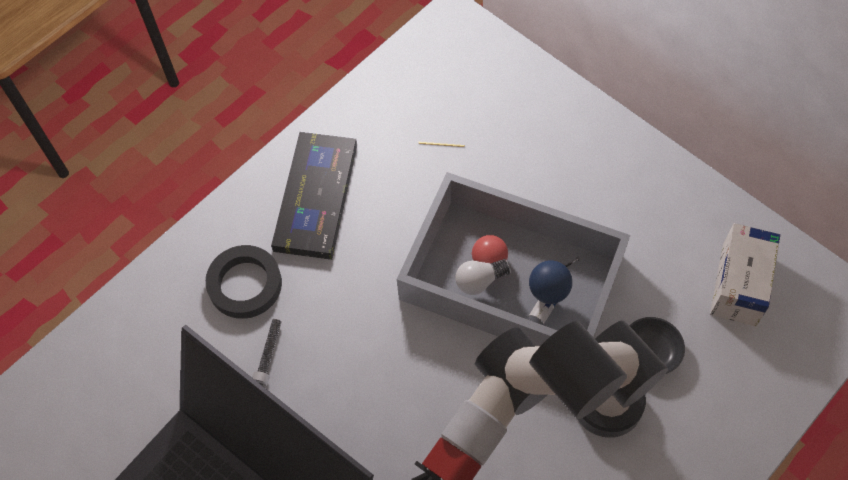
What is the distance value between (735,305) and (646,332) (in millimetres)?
136

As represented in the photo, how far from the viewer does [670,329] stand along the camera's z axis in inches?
62.92

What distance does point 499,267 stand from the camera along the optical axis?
63.25 inches

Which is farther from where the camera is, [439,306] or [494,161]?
[494,161]

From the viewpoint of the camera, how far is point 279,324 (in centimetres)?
161.8

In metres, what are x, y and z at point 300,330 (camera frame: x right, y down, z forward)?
(-0.189, 0.139, 1.629)

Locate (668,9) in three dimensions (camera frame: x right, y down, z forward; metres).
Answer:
(0.396, -0.373, 1.718)

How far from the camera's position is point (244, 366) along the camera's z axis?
5.264 ft

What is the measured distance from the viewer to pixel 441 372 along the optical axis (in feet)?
5.23

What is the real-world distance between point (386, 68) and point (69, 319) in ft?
2.21

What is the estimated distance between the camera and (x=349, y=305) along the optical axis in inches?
64.82

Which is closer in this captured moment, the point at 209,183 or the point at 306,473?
the point at 306,473

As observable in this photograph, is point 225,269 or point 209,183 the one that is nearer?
point 225,269

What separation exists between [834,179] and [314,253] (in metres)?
0.84

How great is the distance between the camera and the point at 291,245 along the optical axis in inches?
65.79

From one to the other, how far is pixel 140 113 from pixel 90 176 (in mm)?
220

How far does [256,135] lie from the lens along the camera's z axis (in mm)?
2790
